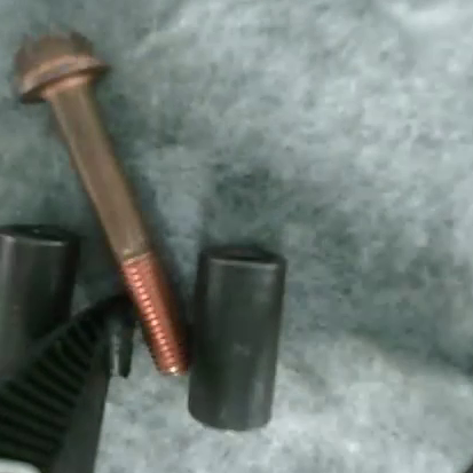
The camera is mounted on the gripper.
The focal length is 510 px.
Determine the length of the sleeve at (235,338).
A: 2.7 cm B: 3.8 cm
B
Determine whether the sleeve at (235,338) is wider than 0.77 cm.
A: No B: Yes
B
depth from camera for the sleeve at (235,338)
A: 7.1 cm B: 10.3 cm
B
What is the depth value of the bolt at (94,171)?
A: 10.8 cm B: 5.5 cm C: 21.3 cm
A
